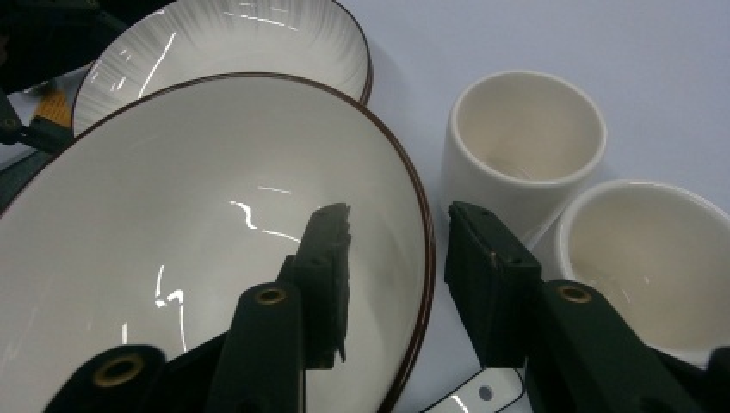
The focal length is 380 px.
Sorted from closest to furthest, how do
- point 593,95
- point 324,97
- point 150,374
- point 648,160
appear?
point 150,374, point 324,97, point 648,160, point 593,95

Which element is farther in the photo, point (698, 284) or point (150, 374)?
point (698, 284)

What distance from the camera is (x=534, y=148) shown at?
7.52 inches

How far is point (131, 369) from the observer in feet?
0.183

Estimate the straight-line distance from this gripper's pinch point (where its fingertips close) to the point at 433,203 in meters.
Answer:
0.108

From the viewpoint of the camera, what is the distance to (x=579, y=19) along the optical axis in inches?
10.87

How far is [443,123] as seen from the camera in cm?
24.3

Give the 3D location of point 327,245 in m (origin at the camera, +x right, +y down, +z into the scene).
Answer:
(-0.008, 0.008, 0.081)

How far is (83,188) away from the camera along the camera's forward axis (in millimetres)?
130

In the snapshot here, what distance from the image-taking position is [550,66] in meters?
0.257

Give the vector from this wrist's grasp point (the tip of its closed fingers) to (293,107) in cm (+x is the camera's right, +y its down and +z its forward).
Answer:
(-3.1, -3.7, 0.4)

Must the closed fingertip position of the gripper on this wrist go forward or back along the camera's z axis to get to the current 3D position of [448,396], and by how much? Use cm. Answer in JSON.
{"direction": "forward", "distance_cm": 4.6}

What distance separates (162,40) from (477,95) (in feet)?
0.740

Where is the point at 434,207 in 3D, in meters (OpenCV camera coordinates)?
(0.040, 0.000, 0.214)

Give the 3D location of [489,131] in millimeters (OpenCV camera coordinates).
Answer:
(65, -39, 193)

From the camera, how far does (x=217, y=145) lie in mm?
138

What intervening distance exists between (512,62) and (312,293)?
0.820ft

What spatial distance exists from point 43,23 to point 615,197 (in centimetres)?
34.0

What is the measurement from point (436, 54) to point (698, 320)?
0.712ft

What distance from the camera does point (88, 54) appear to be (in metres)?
0.273

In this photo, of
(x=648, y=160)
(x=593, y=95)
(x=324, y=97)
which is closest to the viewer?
(x=324, y=97)

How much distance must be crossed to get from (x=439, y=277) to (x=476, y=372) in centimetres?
4.8

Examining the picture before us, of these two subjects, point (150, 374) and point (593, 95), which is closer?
point (150, 374)

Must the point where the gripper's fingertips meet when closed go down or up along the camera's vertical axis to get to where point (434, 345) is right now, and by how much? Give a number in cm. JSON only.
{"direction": "down", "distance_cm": 6.0}

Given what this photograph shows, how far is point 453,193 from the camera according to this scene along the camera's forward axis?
6.93 inches

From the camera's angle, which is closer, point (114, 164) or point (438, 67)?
point (114, 164)

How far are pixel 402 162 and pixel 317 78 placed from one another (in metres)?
0.190
